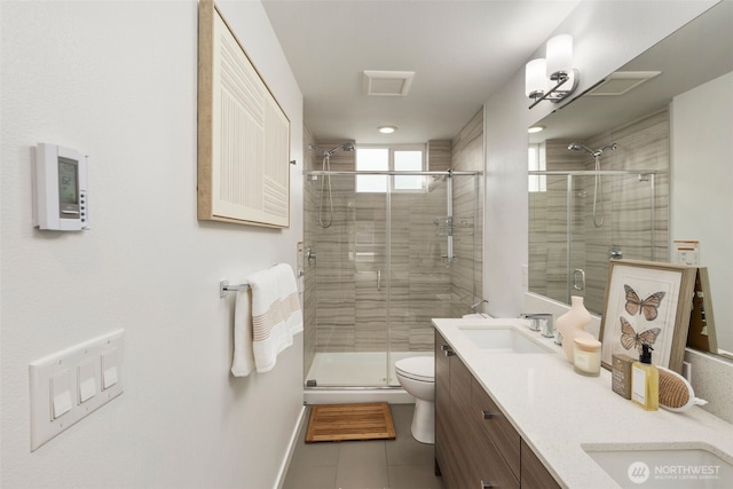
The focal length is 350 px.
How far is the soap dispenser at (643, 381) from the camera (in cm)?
98.9
